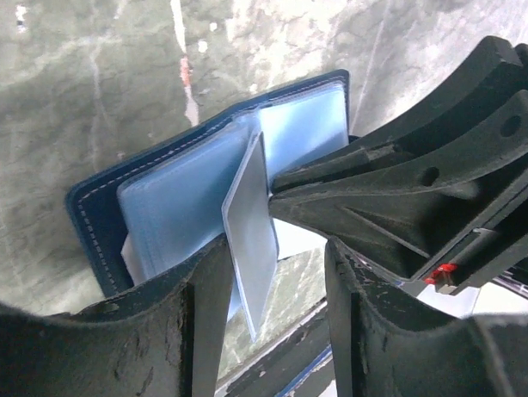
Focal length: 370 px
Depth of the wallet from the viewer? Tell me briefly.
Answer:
The depth of the wallet is 14.3cm.
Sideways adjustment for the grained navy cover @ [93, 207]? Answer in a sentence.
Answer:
The lateral move that lines the hand up with the grained navy cover is 6.5cm to the left.
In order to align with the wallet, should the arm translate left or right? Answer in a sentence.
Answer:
With respect to the fingers, the wallet is located on the left.
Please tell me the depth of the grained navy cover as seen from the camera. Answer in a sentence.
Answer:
The distance between the lens and the grained navy cover is 13.1cm.
